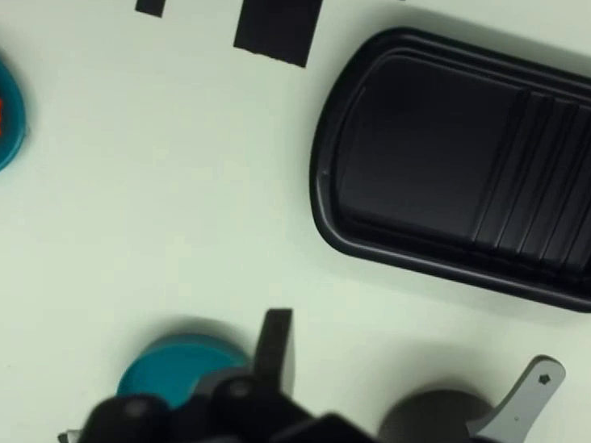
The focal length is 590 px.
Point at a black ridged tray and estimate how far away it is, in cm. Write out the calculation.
Position in the image: (503, 171)
Opposite edges: (471, 284), (533, 62)
Size in the image = sqrt((533 - 471)^2 + (284 - 62)^2) = 230 px
True size: about 15.3 cm
Distance from the camera = focal length * true size / size in the image = 590 * 15.3 / 230 = 39.2 cm
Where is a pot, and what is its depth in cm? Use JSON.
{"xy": [434, 415], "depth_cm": 43.7}
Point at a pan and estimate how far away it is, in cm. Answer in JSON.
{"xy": [180, 368], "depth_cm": 46.6}
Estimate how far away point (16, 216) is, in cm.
43.4
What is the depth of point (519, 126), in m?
0.403
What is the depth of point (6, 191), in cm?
42.8
